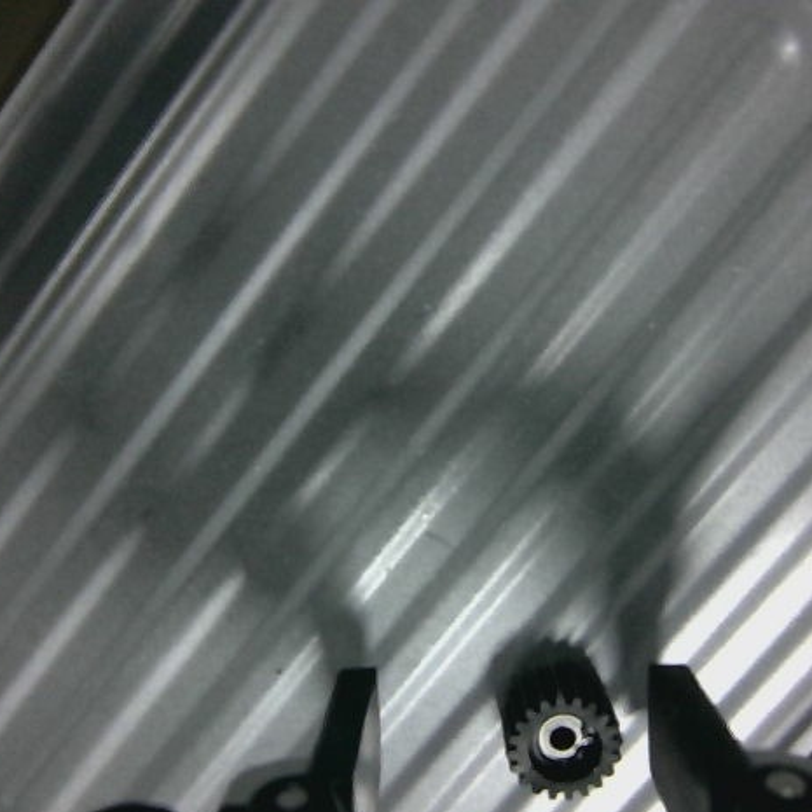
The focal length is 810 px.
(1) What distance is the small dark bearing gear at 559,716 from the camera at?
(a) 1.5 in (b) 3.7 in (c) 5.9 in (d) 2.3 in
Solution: c
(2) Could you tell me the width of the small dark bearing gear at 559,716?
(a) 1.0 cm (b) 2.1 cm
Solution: b
